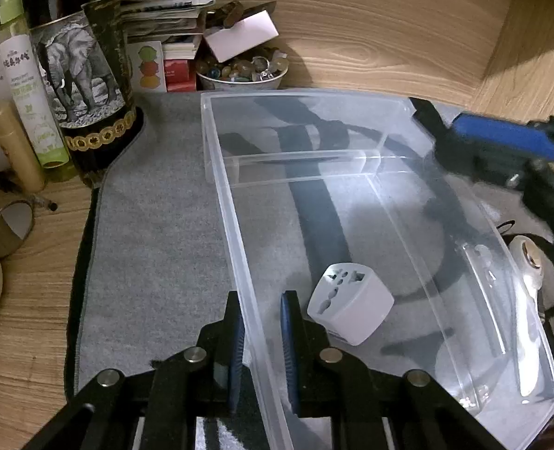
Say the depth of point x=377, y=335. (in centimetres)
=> 17.1
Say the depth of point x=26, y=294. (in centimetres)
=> 15.6
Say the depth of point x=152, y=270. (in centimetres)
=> 17.8
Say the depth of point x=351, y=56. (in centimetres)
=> 36.2
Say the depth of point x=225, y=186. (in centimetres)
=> 12.6
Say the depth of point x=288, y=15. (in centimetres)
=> 29.8
